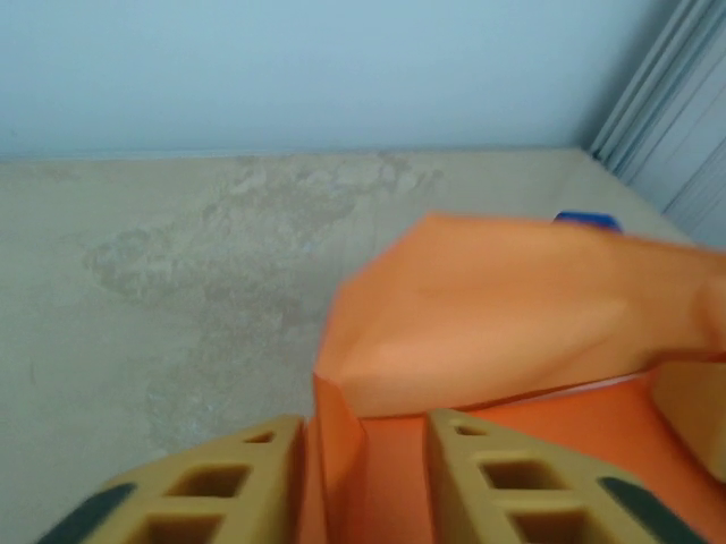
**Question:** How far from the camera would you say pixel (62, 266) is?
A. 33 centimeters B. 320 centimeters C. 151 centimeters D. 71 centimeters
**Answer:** A

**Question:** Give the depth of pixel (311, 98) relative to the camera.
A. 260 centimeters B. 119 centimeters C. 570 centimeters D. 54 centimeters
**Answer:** D

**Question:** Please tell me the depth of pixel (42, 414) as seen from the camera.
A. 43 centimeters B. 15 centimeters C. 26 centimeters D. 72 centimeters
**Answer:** C

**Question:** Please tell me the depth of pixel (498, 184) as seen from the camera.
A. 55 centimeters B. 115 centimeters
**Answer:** A

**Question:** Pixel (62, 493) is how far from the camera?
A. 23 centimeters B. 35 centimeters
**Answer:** A

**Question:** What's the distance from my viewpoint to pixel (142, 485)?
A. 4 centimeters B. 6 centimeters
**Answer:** B

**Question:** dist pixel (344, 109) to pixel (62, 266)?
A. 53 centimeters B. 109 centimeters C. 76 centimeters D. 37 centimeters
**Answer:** D

